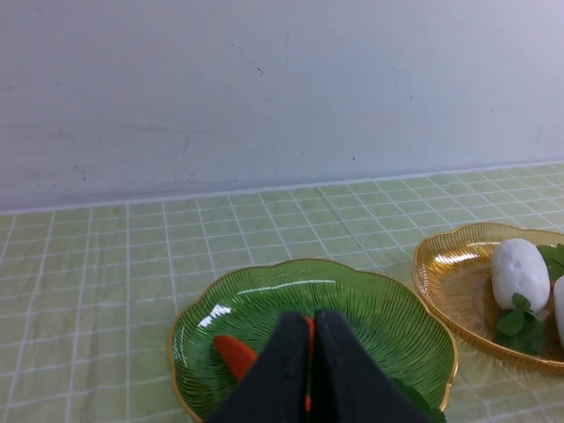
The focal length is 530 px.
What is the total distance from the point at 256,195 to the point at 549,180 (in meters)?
0.488

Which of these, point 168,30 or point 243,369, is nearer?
point 243,369

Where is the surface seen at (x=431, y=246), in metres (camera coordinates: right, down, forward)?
(0.171, 0.040, 0.600)

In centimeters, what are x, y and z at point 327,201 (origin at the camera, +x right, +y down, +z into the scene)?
(6.7, -1.4, 78.2)

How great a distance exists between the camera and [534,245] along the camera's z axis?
0.626 meters

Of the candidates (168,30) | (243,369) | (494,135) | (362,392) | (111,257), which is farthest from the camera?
(494,135)

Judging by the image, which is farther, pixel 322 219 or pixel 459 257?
pixel 322 219

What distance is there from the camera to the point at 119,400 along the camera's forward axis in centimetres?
44.9

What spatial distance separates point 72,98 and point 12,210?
0.574ft

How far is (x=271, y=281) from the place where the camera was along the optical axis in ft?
1.782

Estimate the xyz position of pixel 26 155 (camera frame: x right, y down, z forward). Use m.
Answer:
(-0.343, -0.075, 0.731)

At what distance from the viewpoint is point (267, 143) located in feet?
2.659

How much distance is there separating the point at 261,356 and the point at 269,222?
629mm

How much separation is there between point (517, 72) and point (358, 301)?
541 millimetres

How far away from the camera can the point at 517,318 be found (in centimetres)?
49.9

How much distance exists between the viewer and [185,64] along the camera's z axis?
2.368 feet

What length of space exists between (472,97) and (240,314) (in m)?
0.565

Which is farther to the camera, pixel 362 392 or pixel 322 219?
pixel 322 219

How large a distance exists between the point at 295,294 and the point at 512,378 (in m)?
0.218

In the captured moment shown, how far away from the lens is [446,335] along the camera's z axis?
46.5cm

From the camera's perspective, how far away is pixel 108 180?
77.8 cm

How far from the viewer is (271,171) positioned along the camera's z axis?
0.836m

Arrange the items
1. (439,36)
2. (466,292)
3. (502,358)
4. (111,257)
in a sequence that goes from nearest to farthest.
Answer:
(502,358), (466,292), (111,257), (439,36)
